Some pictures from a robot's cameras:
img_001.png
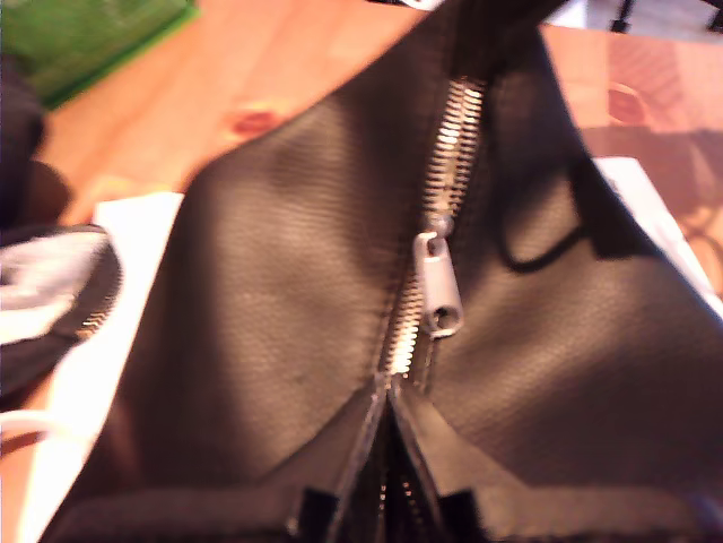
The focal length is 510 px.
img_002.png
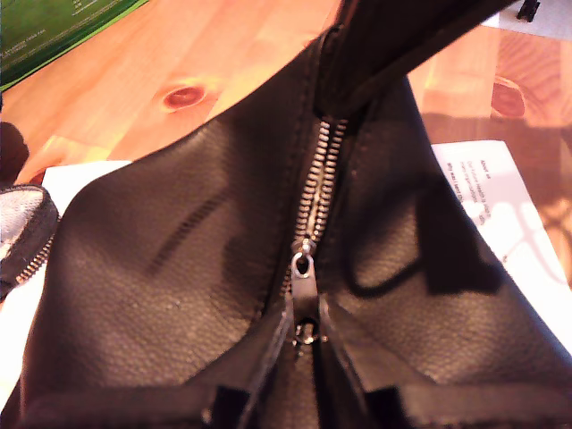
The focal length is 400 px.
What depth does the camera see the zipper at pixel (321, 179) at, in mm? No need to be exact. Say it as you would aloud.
one hundred twenty-seven millimetres
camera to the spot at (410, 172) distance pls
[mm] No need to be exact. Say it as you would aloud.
one hundred thirty-six millimetres
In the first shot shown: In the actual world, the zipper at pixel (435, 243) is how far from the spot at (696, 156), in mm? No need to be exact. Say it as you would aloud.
two hundred forty-four millimetres
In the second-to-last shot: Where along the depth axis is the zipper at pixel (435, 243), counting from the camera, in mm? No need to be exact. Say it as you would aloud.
one hundred thirty-eight millimetres
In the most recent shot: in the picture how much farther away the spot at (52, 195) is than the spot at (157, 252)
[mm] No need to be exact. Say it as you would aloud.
one hundred twenty-seven millimetres
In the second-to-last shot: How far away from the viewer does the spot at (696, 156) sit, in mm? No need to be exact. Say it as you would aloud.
two hundred ninety-nine millimetres
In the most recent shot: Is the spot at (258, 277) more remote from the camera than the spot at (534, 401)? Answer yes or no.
yes
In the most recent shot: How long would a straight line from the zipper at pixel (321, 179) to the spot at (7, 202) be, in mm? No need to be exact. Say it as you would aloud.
two hundred one millimetres
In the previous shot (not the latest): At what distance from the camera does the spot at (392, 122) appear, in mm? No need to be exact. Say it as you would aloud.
one hundred forty-six millimetres
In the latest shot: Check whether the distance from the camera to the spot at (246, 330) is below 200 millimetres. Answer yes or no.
yes
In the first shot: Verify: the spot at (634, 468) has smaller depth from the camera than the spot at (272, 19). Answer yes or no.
yes
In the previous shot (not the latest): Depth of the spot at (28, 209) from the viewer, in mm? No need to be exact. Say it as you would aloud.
two hundred eighty-three millimetres
